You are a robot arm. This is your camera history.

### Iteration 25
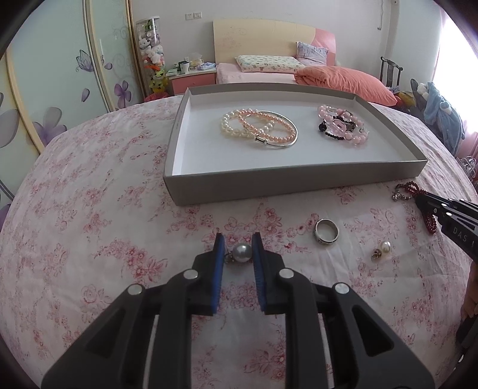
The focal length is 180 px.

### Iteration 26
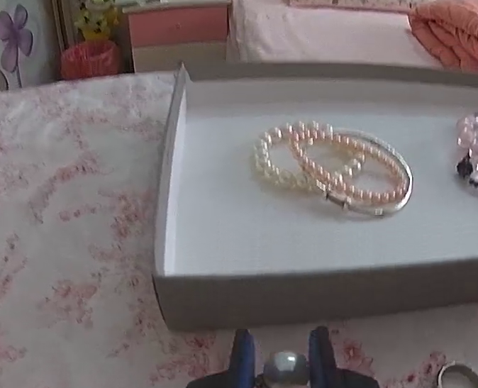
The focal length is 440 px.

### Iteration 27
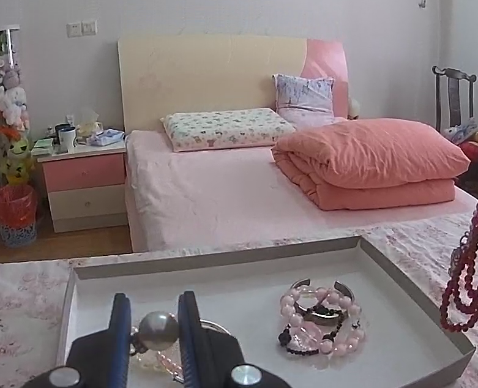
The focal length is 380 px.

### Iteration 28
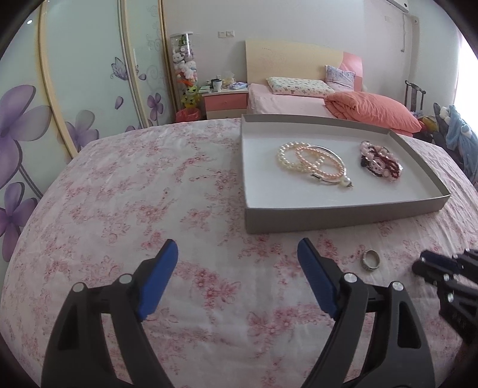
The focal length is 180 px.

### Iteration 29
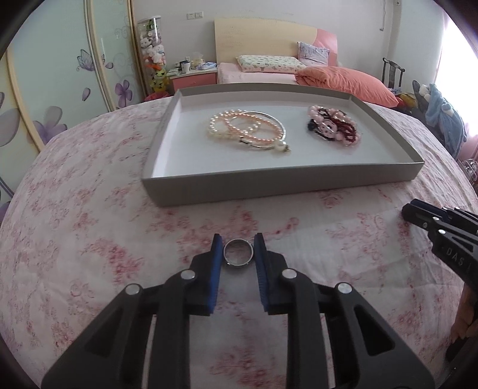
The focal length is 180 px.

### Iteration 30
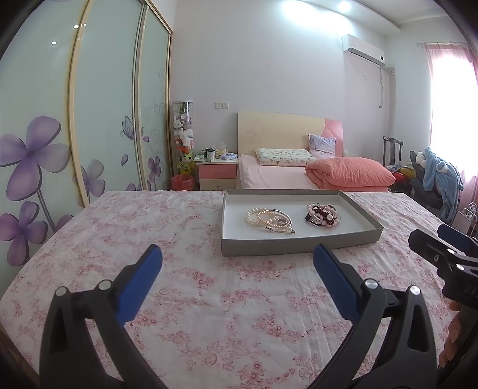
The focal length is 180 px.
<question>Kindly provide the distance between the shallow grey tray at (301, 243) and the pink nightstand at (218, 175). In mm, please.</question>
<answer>Looks like 1856 millimetres.</answer>
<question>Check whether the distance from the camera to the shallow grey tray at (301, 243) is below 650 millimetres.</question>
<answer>yes</answer>
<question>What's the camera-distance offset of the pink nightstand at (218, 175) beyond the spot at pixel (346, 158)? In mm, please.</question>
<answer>736 millimetres, approximately.</answer>
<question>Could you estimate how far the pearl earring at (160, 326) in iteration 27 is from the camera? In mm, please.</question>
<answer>I'd estimate 112 millimetres.</answer>
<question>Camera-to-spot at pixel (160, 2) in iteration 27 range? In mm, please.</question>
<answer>Estimated at 1981 millimetres.</answer>
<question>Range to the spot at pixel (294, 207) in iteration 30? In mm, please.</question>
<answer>439 millimetres from the camera.</answer>
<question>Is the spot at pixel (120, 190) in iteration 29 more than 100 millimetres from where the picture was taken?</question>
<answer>yes</answer>
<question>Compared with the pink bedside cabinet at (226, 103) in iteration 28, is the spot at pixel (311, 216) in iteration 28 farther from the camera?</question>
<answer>no</answer>
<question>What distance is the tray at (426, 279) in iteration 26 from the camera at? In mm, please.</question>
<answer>163 millimetres, roughly.</answer>
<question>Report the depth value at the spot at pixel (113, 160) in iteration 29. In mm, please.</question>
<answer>I'd estimate 193 millimetres.</answer>
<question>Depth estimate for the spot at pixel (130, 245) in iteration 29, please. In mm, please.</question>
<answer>125 millimetres, roughly.</answer>
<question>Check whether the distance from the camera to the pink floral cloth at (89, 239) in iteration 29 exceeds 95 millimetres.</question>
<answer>yes</answer>
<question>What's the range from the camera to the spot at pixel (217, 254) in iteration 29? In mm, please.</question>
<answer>Looks like 97 millimetres.</answer>
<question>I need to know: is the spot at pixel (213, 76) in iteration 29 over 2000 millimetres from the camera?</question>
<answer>no</answer>
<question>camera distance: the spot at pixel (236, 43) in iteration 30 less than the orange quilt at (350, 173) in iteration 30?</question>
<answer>no</answer>
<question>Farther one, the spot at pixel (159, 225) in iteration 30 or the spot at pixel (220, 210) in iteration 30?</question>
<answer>The spot at pixel (220, 210) in iteration 30 sits farther back.</answer>
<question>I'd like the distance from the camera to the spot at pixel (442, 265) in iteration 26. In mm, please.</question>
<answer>Close to 158 millimetres.</answer>
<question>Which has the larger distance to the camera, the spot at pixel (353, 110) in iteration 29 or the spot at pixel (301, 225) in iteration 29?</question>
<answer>The more distant is the spot at pixel (353, 110) in iteration 29.</answer>
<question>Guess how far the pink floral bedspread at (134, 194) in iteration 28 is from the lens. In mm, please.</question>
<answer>Maybe 210 millimetres.</answer>
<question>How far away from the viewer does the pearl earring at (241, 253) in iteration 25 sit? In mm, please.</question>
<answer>Maybe 115 millimetres.</answer>
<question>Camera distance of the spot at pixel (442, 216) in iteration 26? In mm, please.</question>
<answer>Looks like 228 millimetres.</answer>
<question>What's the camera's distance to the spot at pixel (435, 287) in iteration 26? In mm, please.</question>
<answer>168 millimetres or so.</answer>
